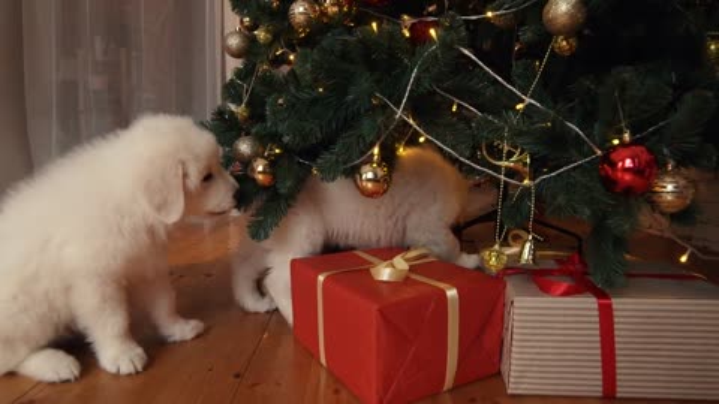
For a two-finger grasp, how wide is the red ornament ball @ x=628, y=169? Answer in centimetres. Best guess: 7.6 centimetres.
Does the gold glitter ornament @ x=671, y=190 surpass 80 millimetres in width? nope
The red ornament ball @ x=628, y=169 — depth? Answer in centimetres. I'd estimate 104.2 centimetres.
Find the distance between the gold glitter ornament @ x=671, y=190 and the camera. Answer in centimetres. Somewhere near 107.7 centimetres.
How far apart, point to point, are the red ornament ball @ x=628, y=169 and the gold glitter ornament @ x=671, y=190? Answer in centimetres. About 8.6 centimetres apart.
